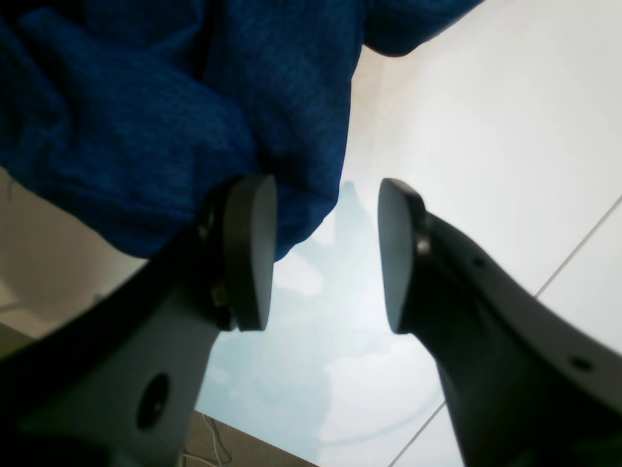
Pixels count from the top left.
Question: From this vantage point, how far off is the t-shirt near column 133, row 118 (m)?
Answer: 0.115

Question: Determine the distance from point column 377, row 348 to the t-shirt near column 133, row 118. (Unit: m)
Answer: 0.147

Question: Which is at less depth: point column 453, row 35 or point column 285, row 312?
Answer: point column 453, row 35

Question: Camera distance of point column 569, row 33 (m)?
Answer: 0.133

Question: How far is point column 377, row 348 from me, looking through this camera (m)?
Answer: 0.181

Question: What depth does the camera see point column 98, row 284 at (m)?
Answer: 0.179

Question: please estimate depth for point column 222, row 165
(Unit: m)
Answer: 0.123

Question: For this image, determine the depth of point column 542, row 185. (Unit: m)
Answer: 0.151

